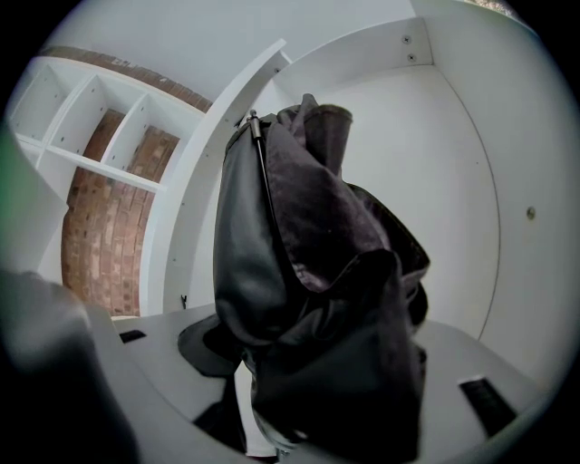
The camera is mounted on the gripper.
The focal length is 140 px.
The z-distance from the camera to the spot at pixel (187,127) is 38.1 cm.
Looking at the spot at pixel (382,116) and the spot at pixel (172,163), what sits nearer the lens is the spot at pixel (382,116).
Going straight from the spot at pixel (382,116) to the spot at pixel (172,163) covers 75.9 cm.
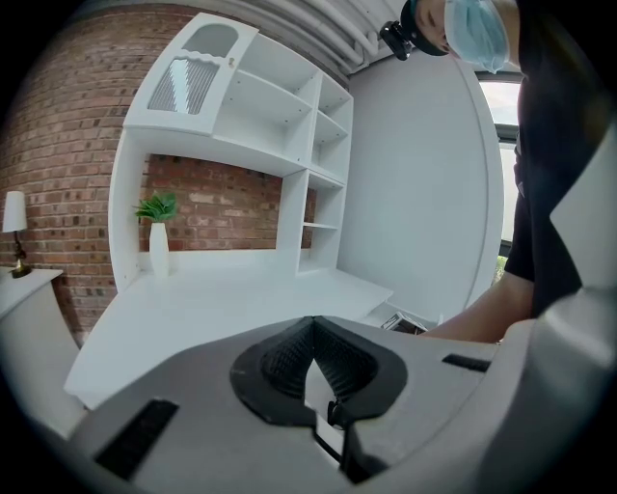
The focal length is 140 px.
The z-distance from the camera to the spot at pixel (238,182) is 72.1 cm.
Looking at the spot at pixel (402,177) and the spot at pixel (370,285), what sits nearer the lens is the spot at pixel (370,285).
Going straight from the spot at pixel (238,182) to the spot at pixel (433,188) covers 116.9 cm.
